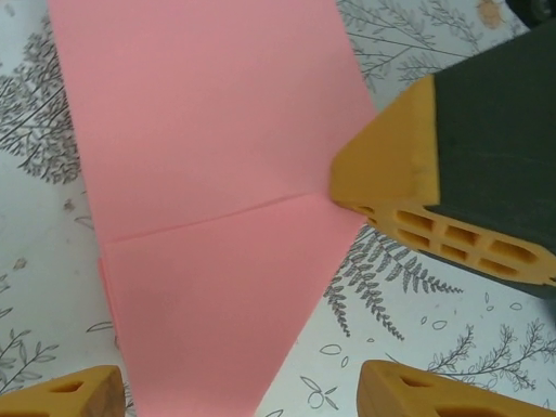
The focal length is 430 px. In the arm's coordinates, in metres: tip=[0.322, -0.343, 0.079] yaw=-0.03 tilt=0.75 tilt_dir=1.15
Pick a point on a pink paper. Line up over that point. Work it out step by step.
Pink paper: pixel (210, 298)
Where the gripper would land: (196, 369)
Error right in the image ≈ 0.004 m
Error up in the image ≈ 0.021 m
Image right, in the arm's axes = (cos(yaw), sin(yaw)) = (cos(-0.03), sin(-0.03)) = (1.000, -0.030)
Image up, in the arm's axes = (-sin(yaw), cos(yaw)) = (0.030, 1.000)
Move = error right × image right + error up × image up = 0.004 × (1.000, -0.030) + 0.021 × (0.030, 1.000) = (0.005, 0.021) m
Goal = tip + move = (0.322, -0.343) + (0.005, 0.021) = (0.327, -0.322) m
Distance to move = √(0.005² + 0.021²) = 0.022 m
Lined up already (within 0.02 m)? 0.022 ≥ 0.02, so no
